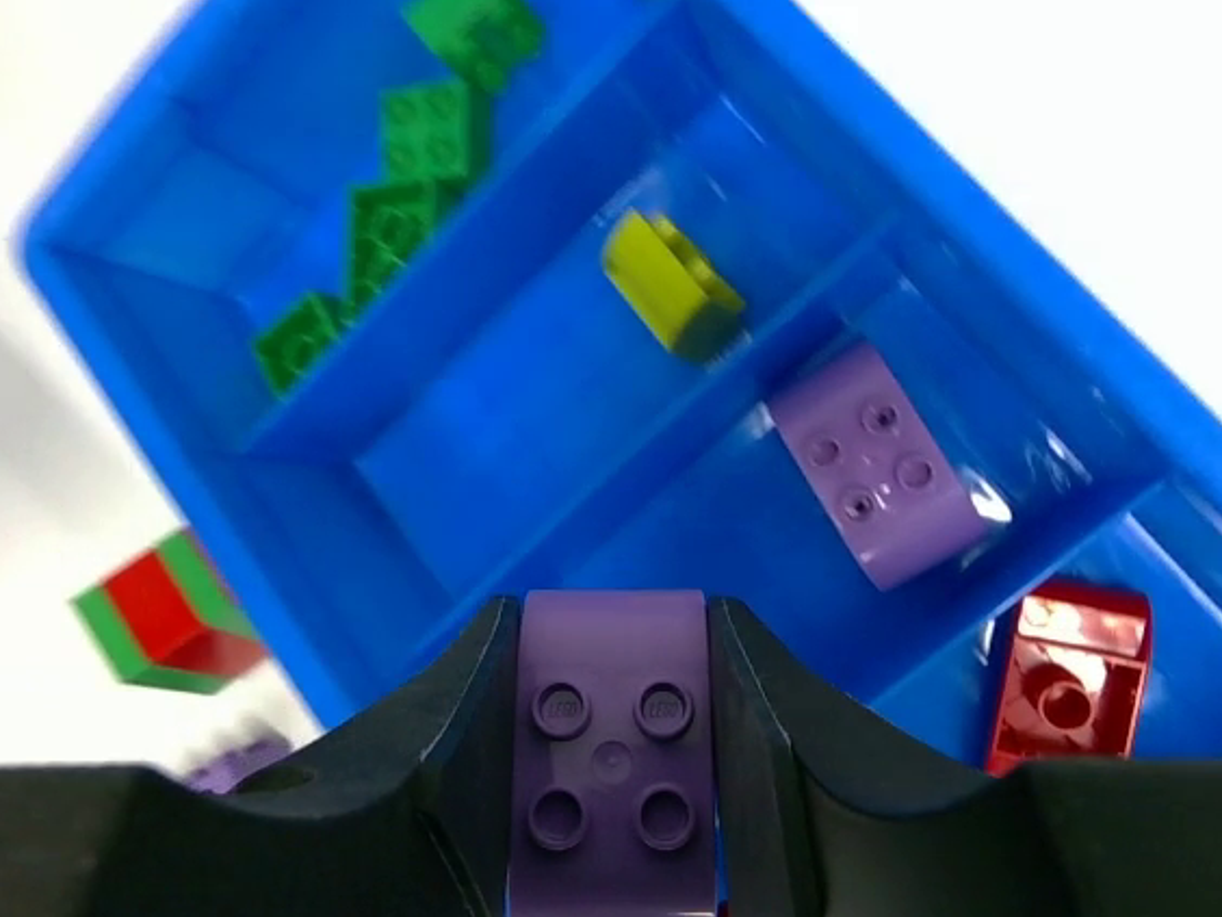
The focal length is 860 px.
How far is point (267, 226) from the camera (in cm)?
29.8
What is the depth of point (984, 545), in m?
0.238
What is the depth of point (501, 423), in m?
0.288
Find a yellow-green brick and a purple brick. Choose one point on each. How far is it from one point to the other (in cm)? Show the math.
Yellow-green brick: at (674, 285), depth ≈ 22.2 cm
Purple brick: at (882, 467), depth ≈ 21.3 cm
Difference in the image plane ≈ 7.0 cm
Depth difference = 22.2 - 21.3 = 0.9 cm
Total distance = sqrt(difference in the image plane^2 + depth difference^2) = sqrt(7.0^2 + 0.9^2) = 7.1 cm
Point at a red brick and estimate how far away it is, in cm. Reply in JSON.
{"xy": [1067, 673], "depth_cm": 21.6}
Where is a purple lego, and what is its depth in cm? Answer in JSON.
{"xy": [614, 798], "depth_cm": 12.1}
